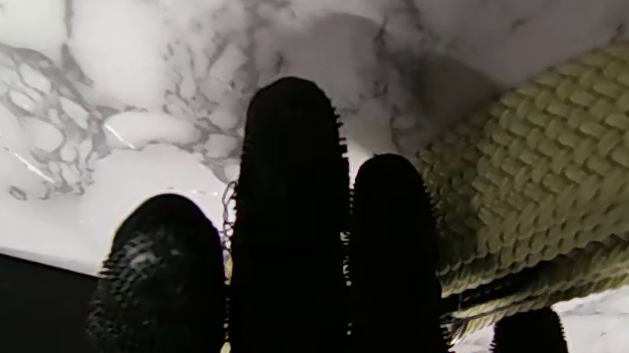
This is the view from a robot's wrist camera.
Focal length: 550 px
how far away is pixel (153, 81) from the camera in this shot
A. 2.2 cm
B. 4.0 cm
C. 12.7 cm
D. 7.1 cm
C. 12.7 cm
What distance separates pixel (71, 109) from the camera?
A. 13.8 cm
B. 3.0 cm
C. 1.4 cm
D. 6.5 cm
A. 13.8 cm
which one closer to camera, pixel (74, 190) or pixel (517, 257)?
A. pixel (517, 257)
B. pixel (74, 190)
A. pixel (517, 257)
